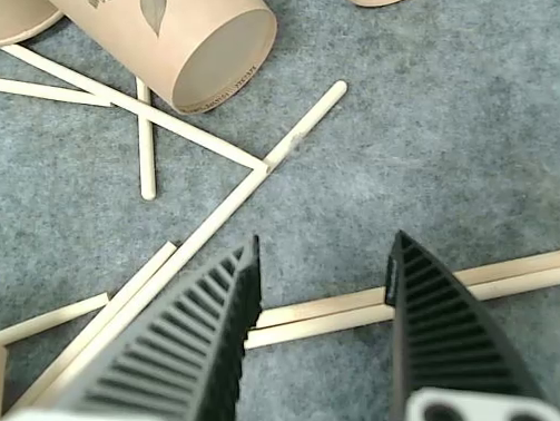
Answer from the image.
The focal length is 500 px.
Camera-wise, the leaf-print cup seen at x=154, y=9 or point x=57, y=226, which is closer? The leaf-print cup seen at x=154, y=9.
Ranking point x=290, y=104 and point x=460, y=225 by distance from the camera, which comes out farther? Point x=290, y=104.
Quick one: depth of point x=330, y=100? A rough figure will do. 8 inches.
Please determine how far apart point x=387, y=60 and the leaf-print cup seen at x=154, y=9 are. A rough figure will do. 4 inches.
